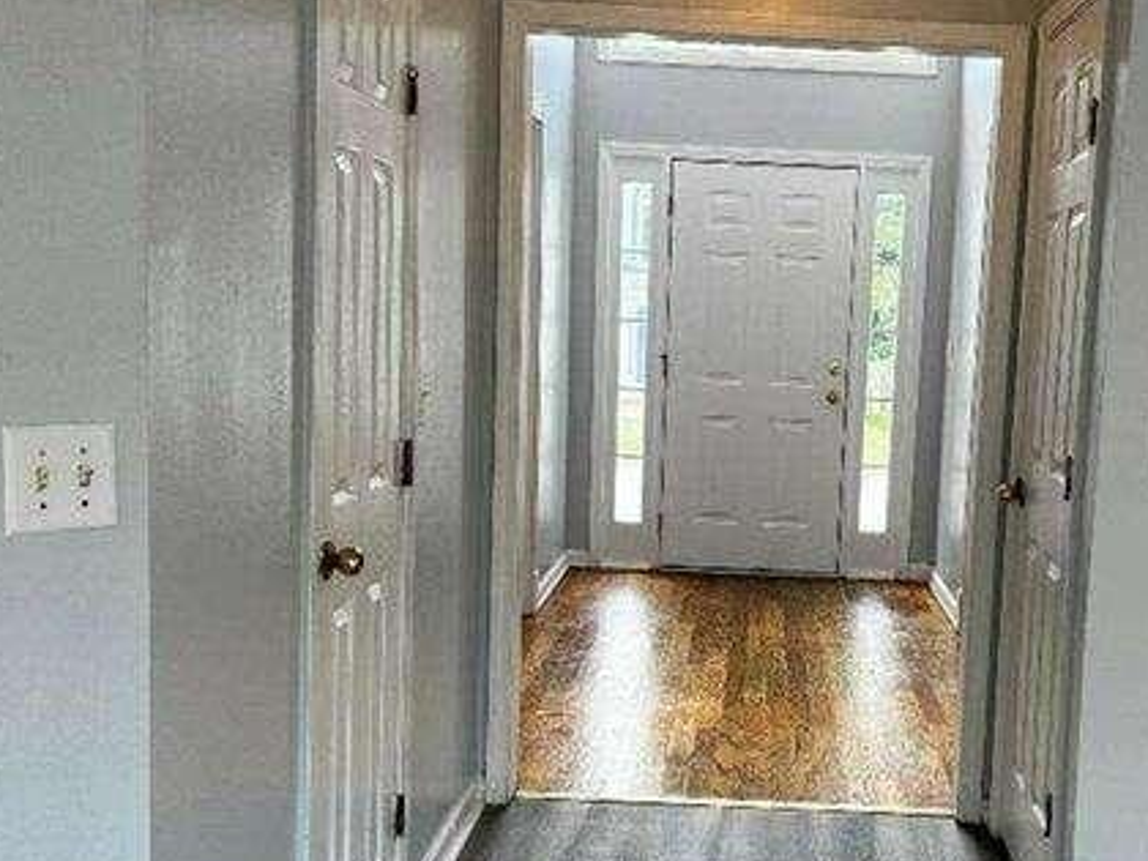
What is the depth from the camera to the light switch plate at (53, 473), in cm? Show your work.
Opposite edges: (2, 479), (116, 479)
Physical size across the line of sight ~ 12.1 cm
Size in pixels = 116 - 2 = 114 px
Focal length ~ 1430 px
Depth = focal length * physical size / size in pixels = 1430 * 12.1 / 114 = 151.8 cm
